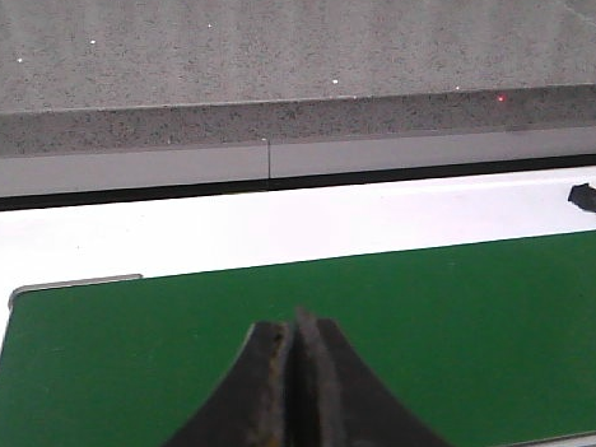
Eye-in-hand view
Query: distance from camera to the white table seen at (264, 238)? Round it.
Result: 54 centimeters from the camera.
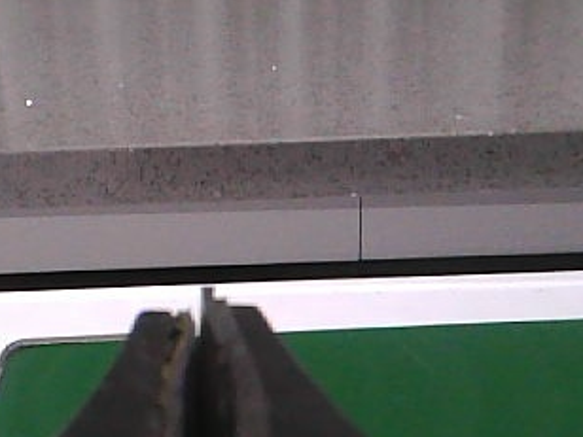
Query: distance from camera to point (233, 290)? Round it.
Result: 59 centimeters from the camera.
